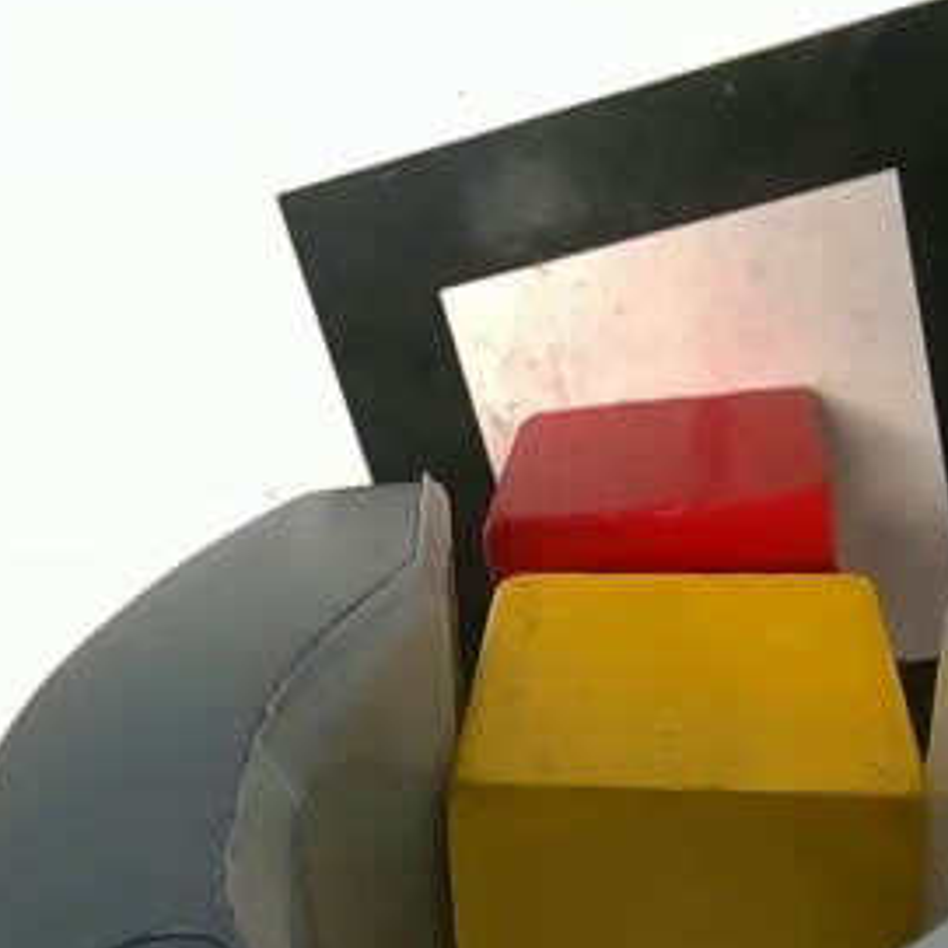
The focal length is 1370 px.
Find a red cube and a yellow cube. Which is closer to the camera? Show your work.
Red cube: at (704, 484), depth ≈ 15.9 cm
Yellow cube: at (687, 778), depth ≈ 11.5 cm
Compare the depths: 11.5 < 15.9
Answer: yellow cube
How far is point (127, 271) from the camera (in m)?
0.20
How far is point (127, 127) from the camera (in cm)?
18.5
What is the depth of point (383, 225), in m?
0.18
